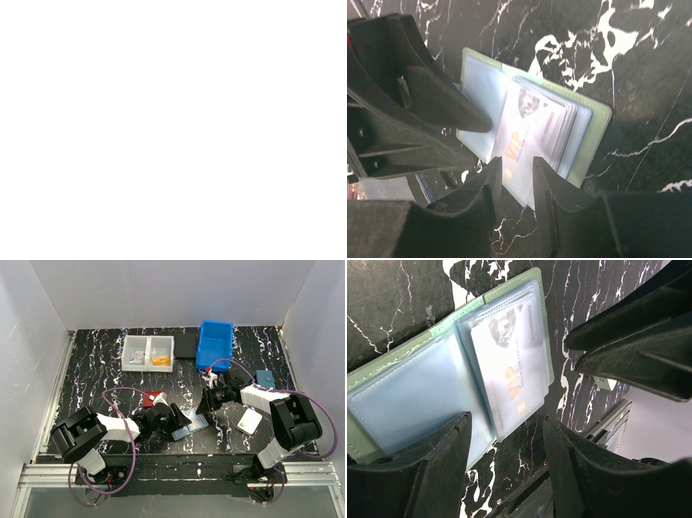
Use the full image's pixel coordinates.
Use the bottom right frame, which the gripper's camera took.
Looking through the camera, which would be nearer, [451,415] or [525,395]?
[451,415]

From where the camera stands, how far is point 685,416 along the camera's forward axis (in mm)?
565

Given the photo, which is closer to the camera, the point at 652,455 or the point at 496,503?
the point at 496,503

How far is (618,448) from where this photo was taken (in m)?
0.693

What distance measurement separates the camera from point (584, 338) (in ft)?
0.563

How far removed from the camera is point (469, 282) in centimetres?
12.9

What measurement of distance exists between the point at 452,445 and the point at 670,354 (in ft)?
0.433

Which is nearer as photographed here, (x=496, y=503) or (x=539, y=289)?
(x=539, y=289)

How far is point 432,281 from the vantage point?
112mm

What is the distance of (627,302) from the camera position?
0.527 ft

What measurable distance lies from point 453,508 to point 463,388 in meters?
0.061

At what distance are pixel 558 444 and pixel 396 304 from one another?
0.095m

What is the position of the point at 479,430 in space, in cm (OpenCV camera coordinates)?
(-2.6, 2.7, 15.1)

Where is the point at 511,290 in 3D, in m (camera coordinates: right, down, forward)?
(-0.005, -0.065, 0.152)

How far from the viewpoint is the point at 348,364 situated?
93mm

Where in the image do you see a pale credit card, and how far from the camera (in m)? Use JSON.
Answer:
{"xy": [512, 367], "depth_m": 0.159}

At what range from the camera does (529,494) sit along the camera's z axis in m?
0.289

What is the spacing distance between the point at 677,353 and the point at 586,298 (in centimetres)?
14.0
